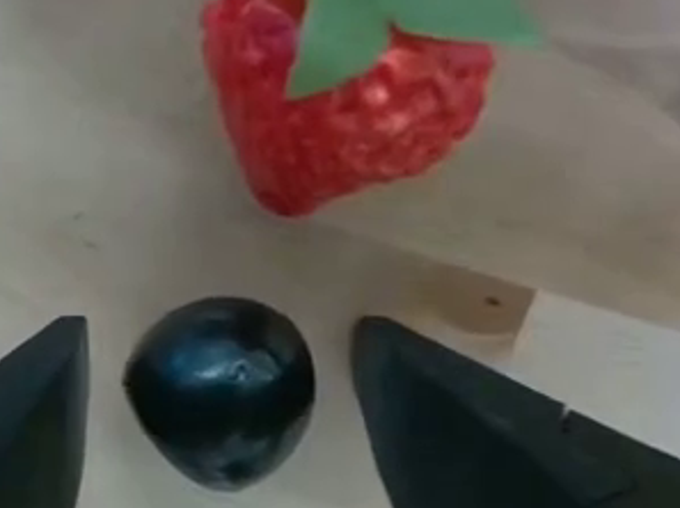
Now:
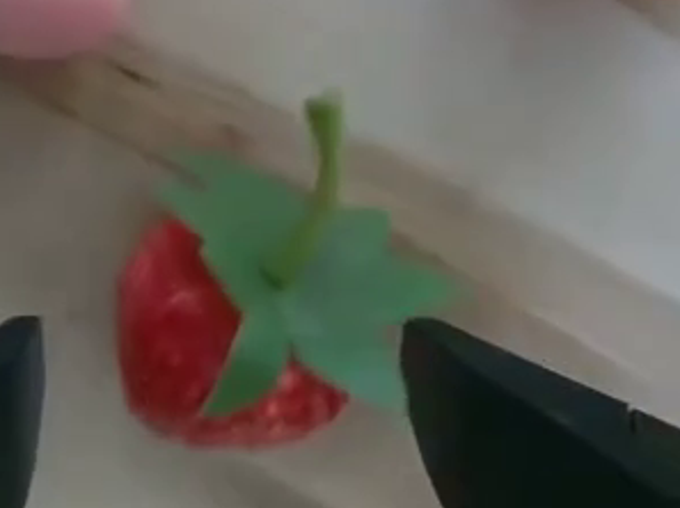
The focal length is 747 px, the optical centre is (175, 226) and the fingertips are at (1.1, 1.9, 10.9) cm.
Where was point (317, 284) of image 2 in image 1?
out of view
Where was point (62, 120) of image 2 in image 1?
out of view
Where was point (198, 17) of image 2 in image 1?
out of view
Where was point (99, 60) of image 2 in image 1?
out of view
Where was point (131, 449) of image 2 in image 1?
[272, 254]
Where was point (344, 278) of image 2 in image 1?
out of view
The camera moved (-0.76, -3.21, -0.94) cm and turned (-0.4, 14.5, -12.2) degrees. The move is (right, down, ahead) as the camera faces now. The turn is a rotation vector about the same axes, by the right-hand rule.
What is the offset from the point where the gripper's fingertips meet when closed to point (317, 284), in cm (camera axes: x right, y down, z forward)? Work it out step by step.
Match in image 1: out of view, so can't triangulate
Depth ≈ 9.3 cm
Right of the camera = (x − centre x) × depth / focal length = (317 − 175) × 9.3 / 747 = 1.8 cm
Down from the camera = (y − centre y) × depth / focal length = (284 − 226) × 9.3 / 747 = 0.7 cm
From the fingertips = (right, down, depth) − fingertips = (1.8, 0.7, 9.3) − (1.1, 1.9, 10.9) = (0.7, -1.2, -1.6) cm
Is that point where the fingertips would close? maybe
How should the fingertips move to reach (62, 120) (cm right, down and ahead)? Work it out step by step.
Match in image 1: out of view, so can't triangulate
Depth ≈ 10.8 cm
Right of the camera = (x − centre x) × depth / focal length = (62 − 175) × 10.8 / 747 = -1.6 cm
Down from the camera = (y − centre y) × depth / focal length = (120 − 226) × 10.8 / 747 = -1.5 cm
From the fingertips = (right, down, depth) − fingertips = (-1.6, -1.5, 10.8) − (1.1, 1.9, 10.9) = (-2.7, -3.4, -0.1) cm
Is that point where the fingertips would close? no
